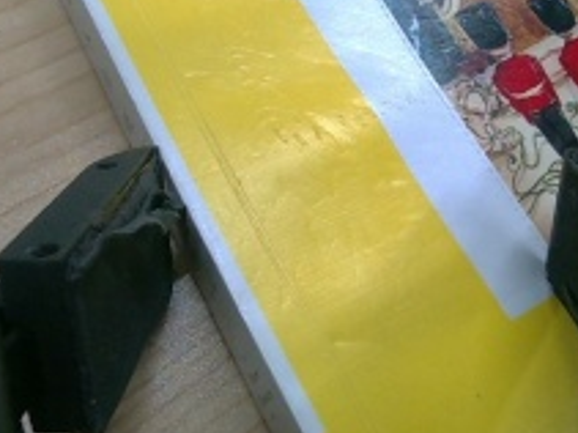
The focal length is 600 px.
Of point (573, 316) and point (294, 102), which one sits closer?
point (573, 316)

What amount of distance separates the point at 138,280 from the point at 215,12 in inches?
2.40

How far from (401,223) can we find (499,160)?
26 millimetres

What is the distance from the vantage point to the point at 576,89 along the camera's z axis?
12.2cm

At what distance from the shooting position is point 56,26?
0.415 ft

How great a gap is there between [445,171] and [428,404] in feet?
0.138

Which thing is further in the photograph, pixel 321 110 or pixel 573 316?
pixel 321 110

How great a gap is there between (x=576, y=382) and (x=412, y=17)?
0.078m

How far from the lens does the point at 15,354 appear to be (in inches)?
2.57

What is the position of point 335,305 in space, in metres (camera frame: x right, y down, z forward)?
(0.007, 0.014, 0.093)

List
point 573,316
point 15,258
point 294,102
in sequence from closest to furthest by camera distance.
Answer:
point 15,258, point 573,316, point 294,102

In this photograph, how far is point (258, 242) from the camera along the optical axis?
0.096 m

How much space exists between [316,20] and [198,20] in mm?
23

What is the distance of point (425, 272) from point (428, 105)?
0.115ft

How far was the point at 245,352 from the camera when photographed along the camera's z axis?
9.4 cm

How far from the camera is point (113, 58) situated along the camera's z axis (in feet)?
0.351

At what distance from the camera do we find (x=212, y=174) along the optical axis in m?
0.100

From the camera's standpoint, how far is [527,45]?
0.408ft

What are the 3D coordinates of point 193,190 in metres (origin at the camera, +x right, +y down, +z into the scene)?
(-0.015, -0.004, 0.098)

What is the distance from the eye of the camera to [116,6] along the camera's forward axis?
112 mm

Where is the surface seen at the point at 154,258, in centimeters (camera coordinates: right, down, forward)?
(-1.8, 0.6, 8.3)

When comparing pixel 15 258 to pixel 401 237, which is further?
pixel 401 237

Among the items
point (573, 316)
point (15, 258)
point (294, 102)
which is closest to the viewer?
point (15, 258)
